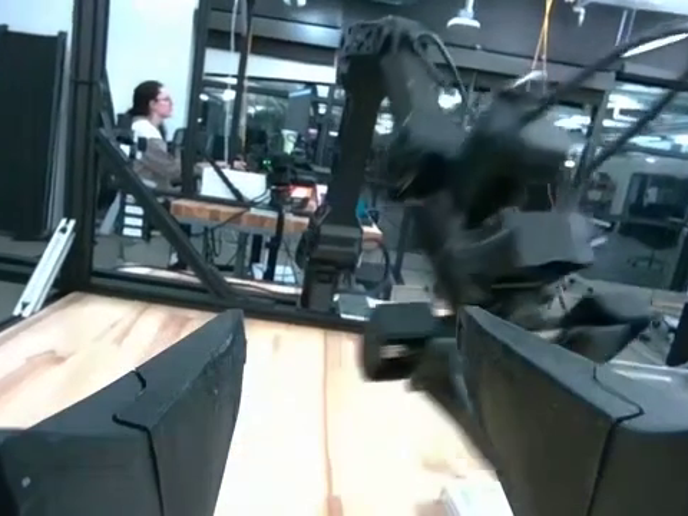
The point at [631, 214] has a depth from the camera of 187.2 inches.
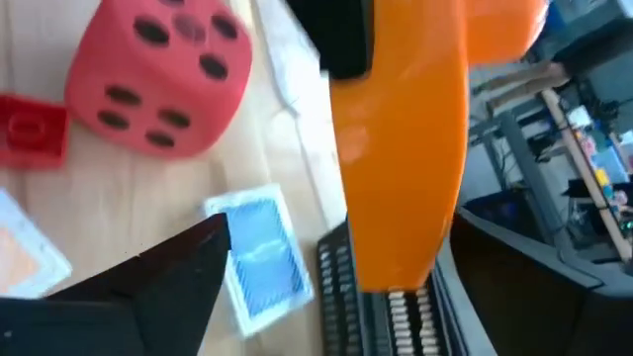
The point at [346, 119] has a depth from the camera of 3.6 inches.
